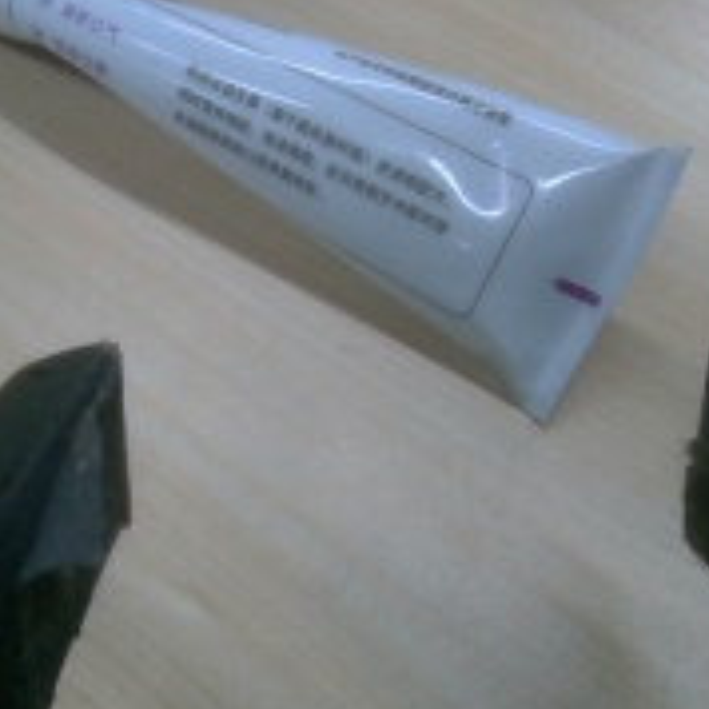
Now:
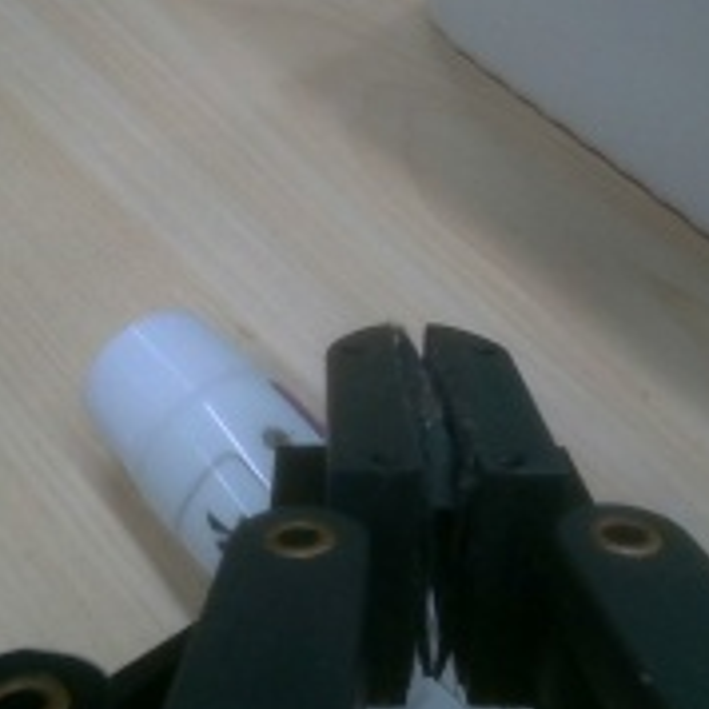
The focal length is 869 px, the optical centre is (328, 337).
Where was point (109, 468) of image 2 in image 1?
out of view
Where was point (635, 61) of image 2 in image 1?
out of view
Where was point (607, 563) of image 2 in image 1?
on the gripper
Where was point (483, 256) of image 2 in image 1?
out of view
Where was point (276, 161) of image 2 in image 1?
out of view
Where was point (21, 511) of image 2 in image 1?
out of view
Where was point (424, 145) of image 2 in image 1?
out of view
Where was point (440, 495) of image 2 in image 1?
on the gripper
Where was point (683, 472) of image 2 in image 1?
out of view
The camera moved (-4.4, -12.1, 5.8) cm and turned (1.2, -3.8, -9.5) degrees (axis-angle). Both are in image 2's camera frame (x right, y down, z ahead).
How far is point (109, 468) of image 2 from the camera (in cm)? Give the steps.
Match in image 1: out of view, so can't triangulate
Depth by eye ≈ 16.3 cm
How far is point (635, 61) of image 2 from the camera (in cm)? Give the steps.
Match in image 1: out of view, so can't triangulate
Depth by eye ≈ 17.6 cm
